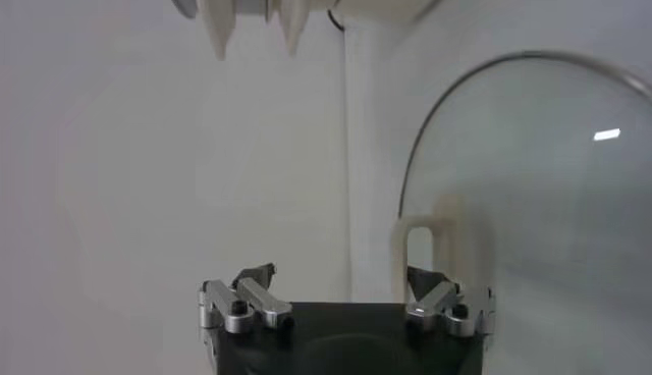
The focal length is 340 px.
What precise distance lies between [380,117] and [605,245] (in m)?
0.304

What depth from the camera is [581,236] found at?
173mm

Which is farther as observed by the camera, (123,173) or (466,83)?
(123,173)

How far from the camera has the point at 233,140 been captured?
1.899 ft

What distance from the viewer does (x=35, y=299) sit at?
0.531m

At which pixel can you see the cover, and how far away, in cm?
(549, 193), 19.1 cm

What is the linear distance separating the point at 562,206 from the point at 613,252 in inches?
1.30

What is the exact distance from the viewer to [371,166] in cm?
47.0

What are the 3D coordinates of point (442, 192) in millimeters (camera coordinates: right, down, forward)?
(103, 3, 299)

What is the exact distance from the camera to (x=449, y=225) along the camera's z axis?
11.53 inches

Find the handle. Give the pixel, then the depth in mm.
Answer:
(420,245), 344 mm

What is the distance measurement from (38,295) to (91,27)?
43.8cm

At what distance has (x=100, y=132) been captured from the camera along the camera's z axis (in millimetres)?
542

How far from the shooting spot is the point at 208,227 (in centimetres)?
57.3

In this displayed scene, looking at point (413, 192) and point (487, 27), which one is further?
point (413, 192)

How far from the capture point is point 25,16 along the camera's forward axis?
517 mm

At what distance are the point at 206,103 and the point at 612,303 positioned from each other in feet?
1.876

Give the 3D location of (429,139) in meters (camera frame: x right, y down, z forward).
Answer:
(0.096, -0.047, 0.316)

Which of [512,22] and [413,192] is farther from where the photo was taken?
[413,192]
